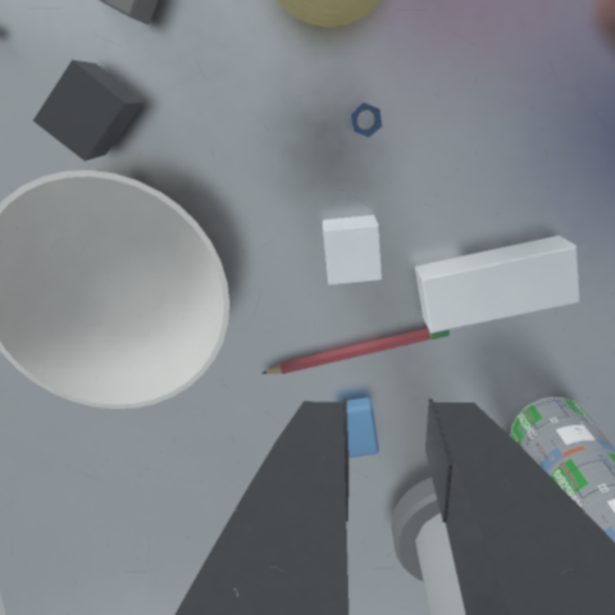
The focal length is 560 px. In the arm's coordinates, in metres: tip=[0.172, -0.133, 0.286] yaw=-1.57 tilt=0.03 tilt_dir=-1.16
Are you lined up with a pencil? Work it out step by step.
Pencil: pixel (356, 351)
Spot straight below the gripper: (340, 203)
Error right in the image ≈ 0.011 m
Error up in the image ≈ -0.093 m
Image right, in the arm's axes = (cos(yaw), sin(yaw)) = (cos(-1.57), sin(-1.57)) = (0.001, -1.000)
Image up, in the arm's axes = (-sin(yaw), cos(yaw)) = (1.000, 0.001)
Move = error right × image right + error up × image up = 0.011 × (0.001, -1.000) + (-0.093) × (1.000, 0.001) = (-0.093, -0.011) m
Goal = tip + move = (0.172, -0.133) + (-0.093, -0.011) = (0.079, -0.144) m
Length of the move = √((-0.093)² + (-0.011)²) = 0.094 m
Lined up (within 0.02 m)? 0.094 ≥ 0.02, so no
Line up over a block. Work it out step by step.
Block: pixel (352, 250)
Spot straight below the gripper: (340, 203)
Error right in the image ≈ 0.006 m
Error up in the image ≈ -0.021 m
Image right, in the arm's axes = (cos(yaw), sin(yaw)) = (cos(-1.57), sin(-1.57)) = (0.001, -1.000)
Image up, in the arm's axes = (-sin(yaw), cos(yaw)) = (1.000, 0.001)
Move = error right × image right + error up × image up = 0.006 × (0.001, -1.000) + (-0.021) × (1.000, 0.001) = (-0.021, -0.006) m
Goal = tip + move = (0.172, -0.133) + (-0.021, -0.006) = (0.151, -0.139) m
Length of the move = √((-0.021)² + (-0.006)²) = 0.022 m
Lined up before moving (within 0.02 m)? 0.022 ≥ 0.02, so no
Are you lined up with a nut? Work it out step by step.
Nut: pixel (373, 127)
Spot straight below the gripper: (340, 203)
Error right in the image ≈ 0.017 m
Error up in the image ≈ 0.043 m
Image right, in the arm's axes = (cos(yaw), sin(yaw)) = (cos(-1.57), sin(-1.57)) = (0.001, -1.000)
Image up, in the arm's axes = (-sin(yaw), cos(yaw)) = (1.000, 0.001)
Move = error right × image right + error up × image up = 0.017 × (0.001, -1.000) + 0.043 × (1.000, 0.001) = (0.043, -0.017) m
Goal = tip + move = (0.172, -0.133) + (0.043, -0.017) = (0.215, -0.150) m
Length of the move = √(0.043² + (-0.017)²) = 0.046 m
Lined up (within 0.02 m)? 0.046 ≥ 0.02, so no
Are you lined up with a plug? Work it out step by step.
Plug: pixel (361, 428)
Spot straight below the gripper: (340, 203)
Error right in the image ≈ 0.015 m
Error up in the image ≈ -0.146 m
Image right, in the arm's axes = (cos(yaw), sin(yaw)) = (cos(-1.57), sin(-1.57)) = (0.001, -1.000)
Image up, in the arm's axes = (-sin(yaw), cos(yaw)) = (1.000, 0.001)
Move = error right × image right + error up × image up = 0.015 × (0.001, -1.000) + (-0.146) × (1.000, 0.001) = (-0.146, -0.015) m
Goal = tip + move = (0.172, -0.133) + (-0.146, -0.015) = (0.026, -0.148) m
Length of the move = √((-0.146)² + (-0.015)²) = 0.147 m
Lined up (within 0.02 m)? 0.147 ≥ 0.02, so no
